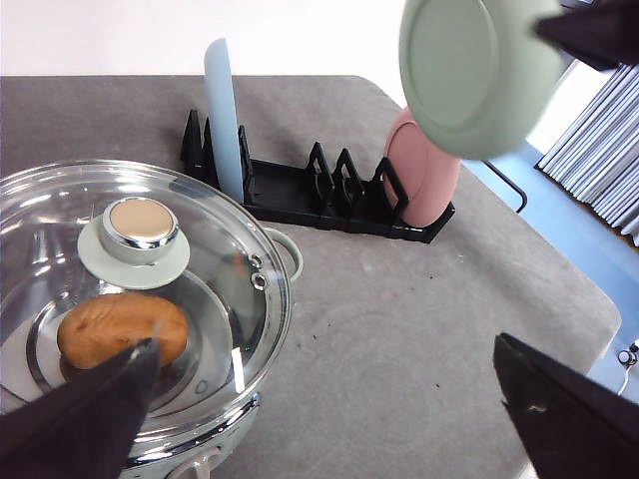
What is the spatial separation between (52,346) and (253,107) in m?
0.579

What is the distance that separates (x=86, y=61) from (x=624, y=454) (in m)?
0.805

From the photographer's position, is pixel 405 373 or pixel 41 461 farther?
pixel 405 373

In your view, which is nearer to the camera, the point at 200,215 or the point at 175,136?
the point at 200,215

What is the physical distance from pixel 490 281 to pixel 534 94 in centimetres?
43.3

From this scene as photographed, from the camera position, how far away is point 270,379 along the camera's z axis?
0.474m

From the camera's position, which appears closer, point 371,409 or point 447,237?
point 371,409

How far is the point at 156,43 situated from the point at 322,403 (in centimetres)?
62.2

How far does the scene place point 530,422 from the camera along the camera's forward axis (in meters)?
0.094

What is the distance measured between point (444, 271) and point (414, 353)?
0.193 metres

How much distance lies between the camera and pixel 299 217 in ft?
2.143

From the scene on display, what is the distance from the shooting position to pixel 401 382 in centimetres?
53.9

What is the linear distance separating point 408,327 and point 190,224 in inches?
12.83

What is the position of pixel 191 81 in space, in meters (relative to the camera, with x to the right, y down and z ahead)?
(-0.251, -0.281, 0.811)

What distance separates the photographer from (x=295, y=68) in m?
0.999

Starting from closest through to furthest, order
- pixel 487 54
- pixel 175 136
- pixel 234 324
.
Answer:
pixel 487 54 < pixel 234 324 < pixel 175 136

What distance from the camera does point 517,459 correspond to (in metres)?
0.529

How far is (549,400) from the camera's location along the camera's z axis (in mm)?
86

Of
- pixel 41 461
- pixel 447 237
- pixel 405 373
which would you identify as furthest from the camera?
pixel 447 237

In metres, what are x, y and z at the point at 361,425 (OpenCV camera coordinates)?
(0.031, 0.197, 0.479)

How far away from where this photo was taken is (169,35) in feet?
2.445

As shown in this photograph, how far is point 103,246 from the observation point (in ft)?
0.976

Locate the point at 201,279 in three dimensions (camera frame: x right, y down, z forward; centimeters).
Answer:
(-13.4, 4.2, 46.4)
